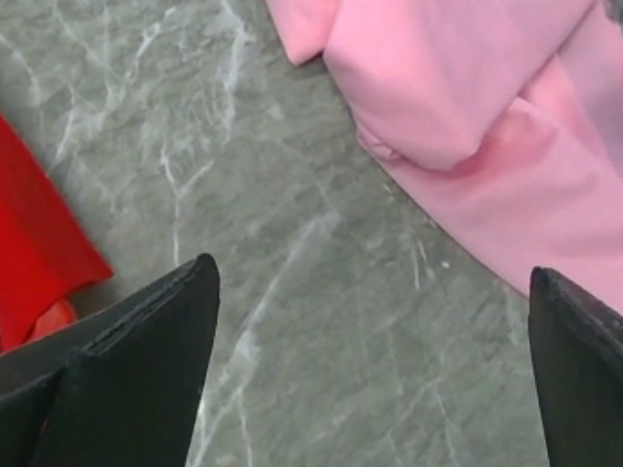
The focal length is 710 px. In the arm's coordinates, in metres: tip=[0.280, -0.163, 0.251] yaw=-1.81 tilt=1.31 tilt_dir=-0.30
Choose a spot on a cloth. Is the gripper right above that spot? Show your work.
Cloth: pixel (456, 22)
Where the gripper would land: (297, 417)
Gap right in the picture ≈ 0.072 m
Gap up in the picture ≈ 0.213 m
Picture right, in the arm's axes = (cos(yaw), sin(yaw)) = (cos(-1.81), sin(-1.81)) = (-0.237, -0.972)
Picture up, in the arm's axes = (-sin(yaw), cos(yaw)) = (0.972, -0.237)
Move = gap right * picture right + gap up * picture up = 0.072 * (-0.237, -0.972) + 0.213 * (0.972, -0.237) = (0.190, -0.120) m
Goal = tip + move = (0.280, -0.163) + (0.190, -0.120) = (0.470, -0.283) m
Length of the move = sqrt(0.190^2 + (-0.120)^2) = 0.225 m
Lined up (within 0.02 m)? 0.225 >= 0.02, so no
